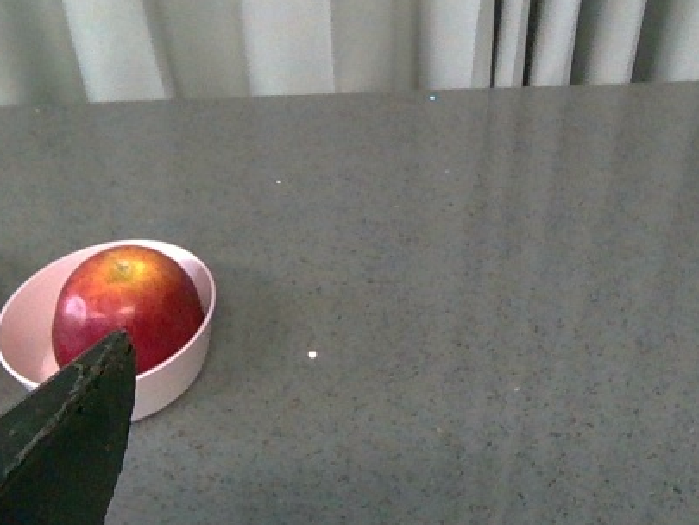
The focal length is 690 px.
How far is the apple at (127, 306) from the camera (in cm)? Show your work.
Physical size ~ 7.5 cm
Endpoints: (57, 302), (202, 312)
Size in pixels = sqrt((202 - 57)**2 + (312 - 302)**2) = 145 px
Depth = focal length * physical size / size in pixels = 690 * 7.5 / 145 = 35.7 cm
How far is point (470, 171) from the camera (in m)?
0.594
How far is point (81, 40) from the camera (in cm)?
68.4
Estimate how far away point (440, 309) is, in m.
0.445
